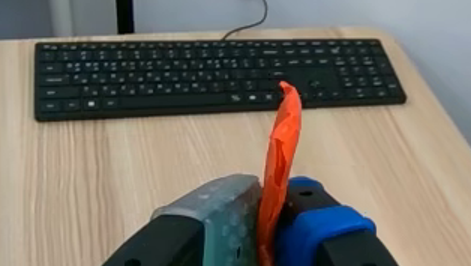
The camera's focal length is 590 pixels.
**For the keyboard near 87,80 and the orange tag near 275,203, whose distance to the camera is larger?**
the keyboard

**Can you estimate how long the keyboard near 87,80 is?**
around 16 inches

